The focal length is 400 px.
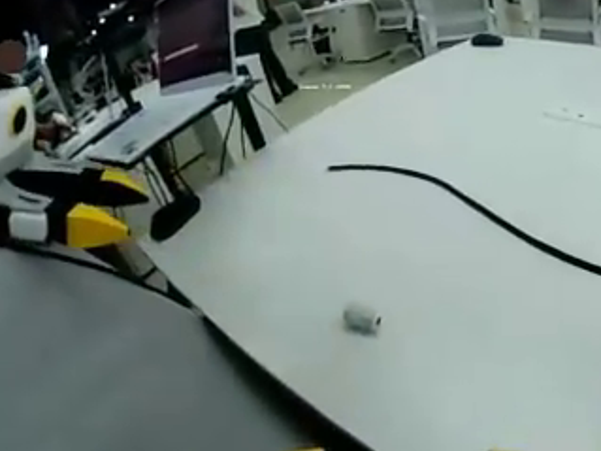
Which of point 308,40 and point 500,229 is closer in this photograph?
point 500,229

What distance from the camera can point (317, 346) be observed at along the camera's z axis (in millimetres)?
343

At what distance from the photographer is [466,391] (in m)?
0.253

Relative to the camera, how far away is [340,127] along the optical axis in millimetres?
743

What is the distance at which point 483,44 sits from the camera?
1.012 metres

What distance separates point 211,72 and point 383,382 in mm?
646

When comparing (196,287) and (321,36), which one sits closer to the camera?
(196,287)

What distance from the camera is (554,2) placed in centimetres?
194.0

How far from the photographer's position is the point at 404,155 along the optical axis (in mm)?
571

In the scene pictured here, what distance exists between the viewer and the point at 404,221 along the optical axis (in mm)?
443

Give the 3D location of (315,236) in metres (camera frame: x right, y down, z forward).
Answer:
(0.018, 0.013, 0.478)

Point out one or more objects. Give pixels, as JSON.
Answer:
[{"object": "small grey cable gland", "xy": [358, 316]}]

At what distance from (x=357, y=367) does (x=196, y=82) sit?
26.55 inches

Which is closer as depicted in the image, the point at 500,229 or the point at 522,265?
the point at 522,265

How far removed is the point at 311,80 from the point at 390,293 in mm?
4536

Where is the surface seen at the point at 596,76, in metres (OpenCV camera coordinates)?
(0.612, -0.363, 0.657)

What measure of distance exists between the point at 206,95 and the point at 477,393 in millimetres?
653

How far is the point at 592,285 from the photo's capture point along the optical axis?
0.276m
